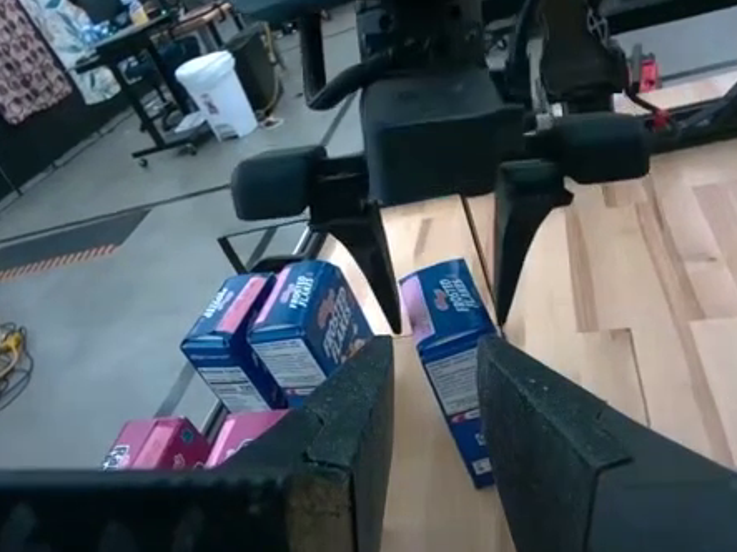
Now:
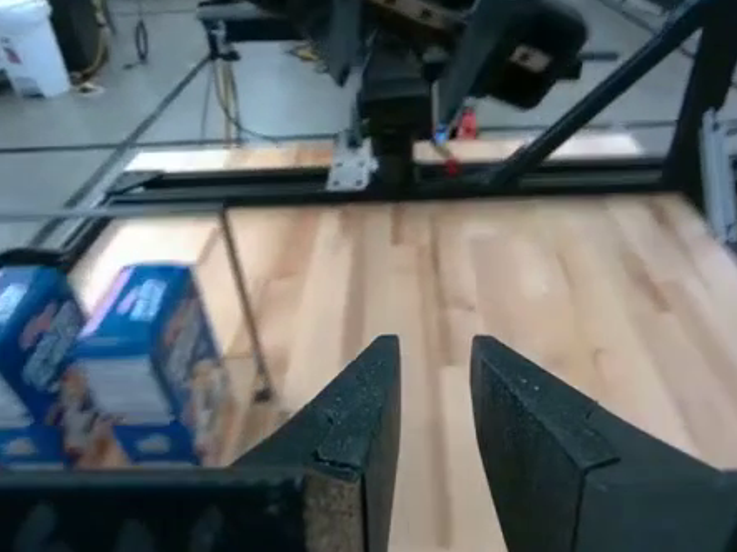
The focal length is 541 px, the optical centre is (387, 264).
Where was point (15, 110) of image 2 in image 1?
[220, 153]
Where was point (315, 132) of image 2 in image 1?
hidden
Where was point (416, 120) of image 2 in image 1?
[615, 74]
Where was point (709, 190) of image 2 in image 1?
out of view
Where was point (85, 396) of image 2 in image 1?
hidden
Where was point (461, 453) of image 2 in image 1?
[734, 407]
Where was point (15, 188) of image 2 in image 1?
[230, 219]
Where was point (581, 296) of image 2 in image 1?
out of view
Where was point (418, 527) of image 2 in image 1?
hidden
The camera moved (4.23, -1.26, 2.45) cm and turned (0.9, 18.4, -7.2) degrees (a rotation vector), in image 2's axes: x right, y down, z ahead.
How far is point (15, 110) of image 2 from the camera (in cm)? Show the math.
Match in image 1: (220, 153)
Lens distortion: small
Without the rotation = (220, 153) rotated by (-0.9, -18.4, 7.2) degrees = (21, 109)
Disparity in x = 21 - 15 = 6 px, too small to triangulate
Depth by eye ≈ 358.1 cm
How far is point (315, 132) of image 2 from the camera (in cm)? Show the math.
Match in image 1: hidden, so can't triangulate
Depth by eye ≈ 307.4 cm
